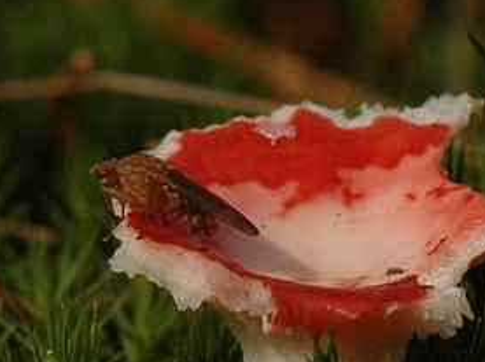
The segment joining the brown insect at (168, 194) and the mushroom at (295, 291) has a length of 0.012 m.
Looking through the camera, the brown insect at (168, 194) is about 0.126 m away.
The segment joining the spot at (412, 69) and the spot at (191, 212) has a length of 0.109 m.
The depth of the mushroom at (295, 291) is 0.118 m.
From the viewpoint of this photo, the spot at (191, 212) is 0.126 m away.
